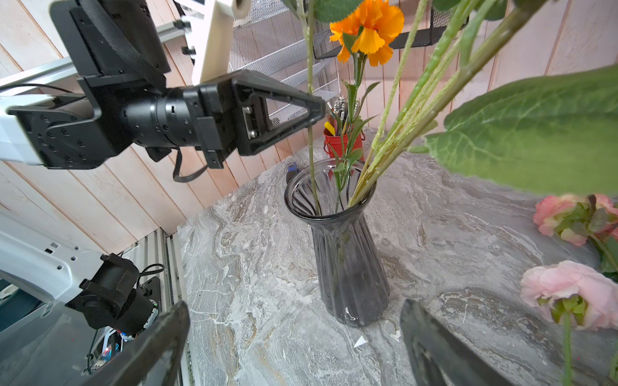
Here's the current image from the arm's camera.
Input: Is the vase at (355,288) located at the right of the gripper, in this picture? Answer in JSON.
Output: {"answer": true}
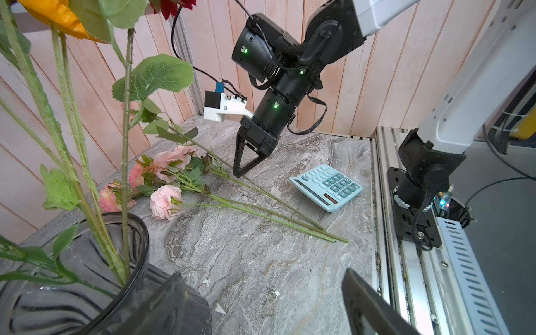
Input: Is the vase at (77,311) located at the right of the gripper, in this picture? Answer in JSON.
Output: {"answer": false}
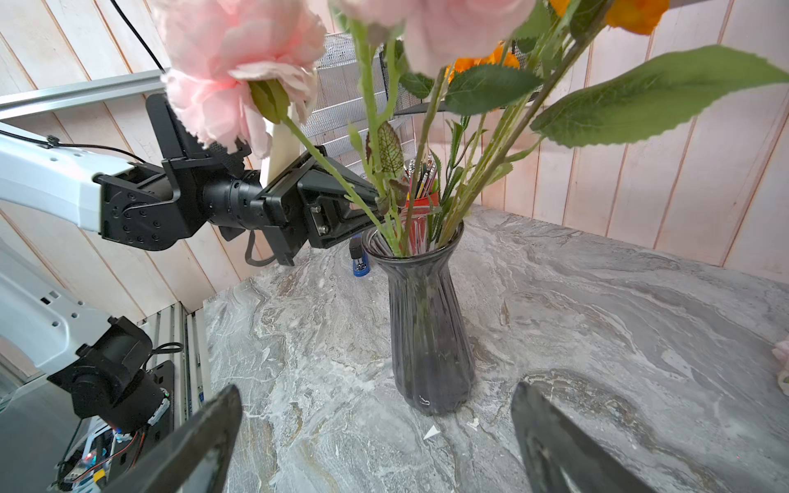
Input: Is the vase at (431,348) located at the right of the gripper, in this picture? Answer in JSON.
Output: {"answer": true}
